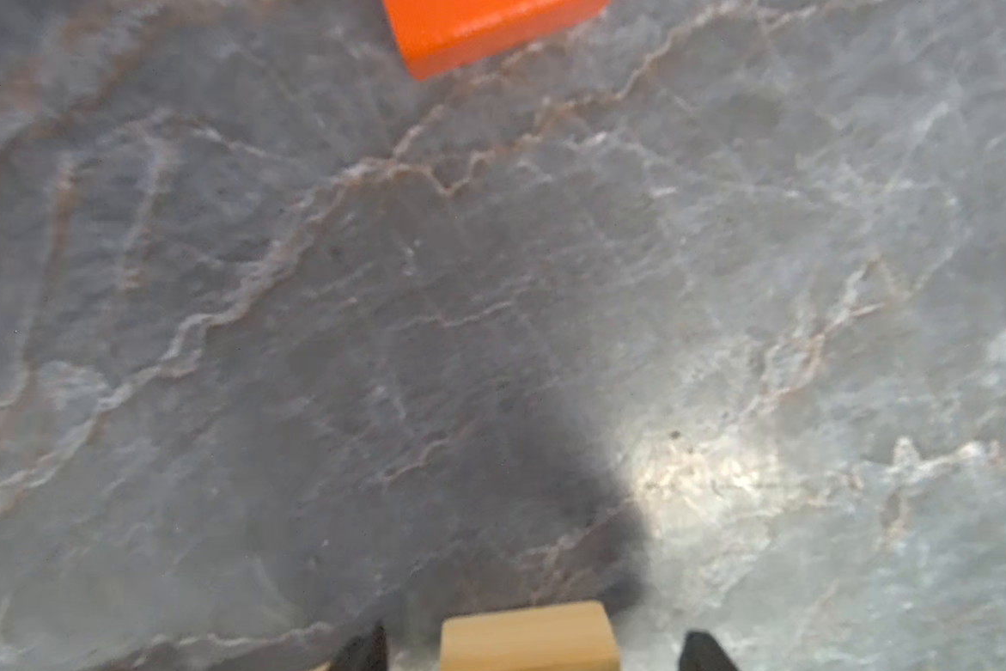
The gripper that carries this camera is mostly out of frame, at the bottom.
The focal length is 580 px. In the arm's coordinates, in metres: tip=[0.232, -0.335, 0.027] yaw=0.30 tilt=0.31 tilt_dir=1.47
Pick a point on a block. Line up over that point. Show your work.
Block: at (529, 667)
Going straight down, the gripper lands at: (512, 670)
Error right in the image: about 0.003 m
Error up in the image: about 0.001 m
Image right, in the arm's axes = (cos(yaw), sin(yaw)) = (cos(0.30), sin(0.30)) = (0.955, 0.296)
Image up, in the arm's axes = (-sin(yaw), cos(yaw)) = (-0.296, 0.955)
Move = error right * image right + error up * image up = 0.003 * (0.955, 0.296) + 0.001 * (-0.296, 0.955) = (0.003, 0.002) m
Goal = tip + move = (0.232, -0.335) + (0.003, 0.002) = (0.235, -0.333) m
Distance to move = sqrt(0.003^2 + 0.002^2) = 0.004 m
Lined up to begin with (within 0.02 m)? 0.004 < 0.02, so yes
